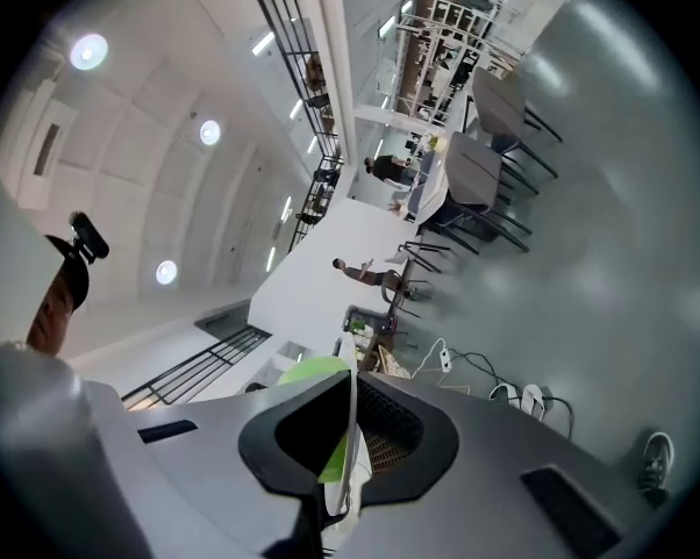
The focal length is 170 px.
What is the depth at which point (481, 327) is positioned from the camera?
3.860 feet

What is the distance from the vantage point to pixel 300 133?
5.791 m

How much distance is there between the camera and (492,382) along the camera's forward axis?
0.848m

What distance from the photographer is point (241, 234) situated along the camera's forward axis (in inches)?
243.18

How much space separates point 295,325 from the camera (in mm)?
4314

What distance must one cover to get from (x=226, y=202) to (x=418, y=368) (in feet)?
23.053

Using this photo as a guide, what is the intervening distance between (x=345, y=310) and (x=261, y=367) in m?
2.265

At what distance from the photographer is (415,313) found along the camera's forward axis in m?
2.710

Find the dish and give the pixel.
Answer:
[348,434]

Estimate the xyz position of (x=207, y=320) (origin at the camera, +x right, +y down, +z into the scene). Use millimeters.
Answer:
(-5066, 1390, 5144)

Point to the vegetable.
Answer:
(308,371)

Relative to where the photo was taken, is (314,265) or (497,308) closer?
(497,308)

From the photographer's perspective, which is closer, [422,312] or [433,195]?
[433,195]

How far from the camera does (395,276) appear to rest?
2666 millimetres

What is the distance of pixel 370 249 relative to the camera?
3983 millimetres

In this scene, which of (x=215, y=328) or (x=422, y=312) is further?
(x=215, y=328)

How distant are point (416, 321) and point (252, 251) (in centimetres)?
719.3

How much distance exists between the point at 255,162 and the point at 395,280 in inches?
262.94

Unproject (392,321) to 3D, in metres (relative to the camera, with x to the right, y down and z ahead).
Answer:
(0.889, 0.876, 3.541)
